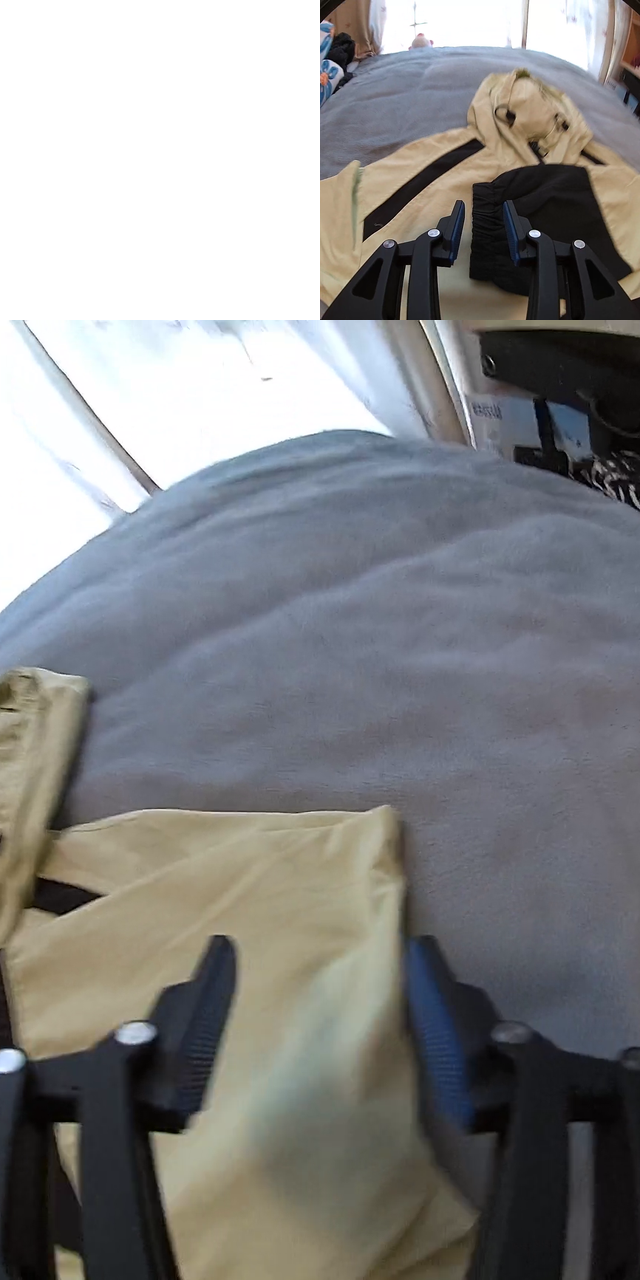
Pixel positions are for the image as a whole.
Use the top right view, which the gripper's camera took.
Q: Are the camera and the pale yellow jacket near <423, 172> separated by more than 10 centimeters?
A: Yes
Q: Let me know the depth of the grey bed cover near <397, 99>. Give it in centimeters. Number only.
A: 31.1
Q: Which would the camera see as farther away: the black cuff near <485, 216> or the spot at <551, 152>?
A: spot at <551, 152>
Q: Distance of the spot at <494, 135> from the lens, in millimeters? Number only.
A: 218
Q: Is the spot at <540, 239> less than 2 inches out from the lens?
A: No
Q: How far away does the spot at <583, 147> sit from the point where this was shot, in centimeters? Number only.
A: 22.6
